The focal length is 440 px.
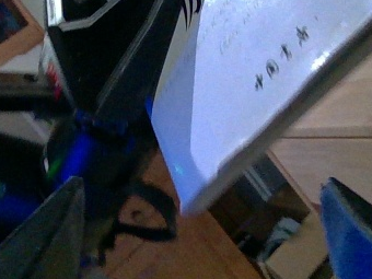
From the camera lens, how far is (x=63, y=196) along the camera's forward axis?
0.10 metres

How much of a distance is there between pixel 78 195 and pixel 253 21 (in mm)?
74

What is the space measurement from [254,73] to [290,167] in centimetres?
57.4

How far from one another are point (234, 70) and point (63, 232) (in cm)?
7.6

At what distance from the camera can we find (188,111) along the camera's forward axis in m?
0.16

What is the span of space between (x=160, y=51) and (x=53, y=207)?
0.10 metres

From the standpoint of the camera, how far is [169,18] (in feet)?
0.55

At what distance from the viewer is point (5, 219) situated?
0.23m

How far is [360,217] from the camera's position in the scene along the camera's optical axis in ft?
0.30

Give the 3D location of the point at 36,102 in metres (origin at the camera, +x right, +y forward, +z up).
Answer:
(-0.076, 0.217, 0.019)

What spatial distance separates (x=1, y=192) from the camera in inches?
9.00

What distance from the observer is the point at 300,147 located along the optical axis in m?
0.60

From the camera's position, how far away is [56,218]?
89mm

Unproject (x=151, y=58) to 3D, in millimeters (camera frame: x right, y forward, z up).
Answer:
(-14, 176, 33)

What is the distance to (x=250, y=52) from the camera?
0.13 m

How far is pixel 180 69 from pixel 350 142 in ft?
1.26

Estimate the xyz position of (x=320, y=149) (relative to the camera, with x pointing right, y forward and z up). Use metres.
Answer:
(0.169, 0.564, -0.011)

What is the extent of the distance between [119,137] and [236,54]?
90 millimetres
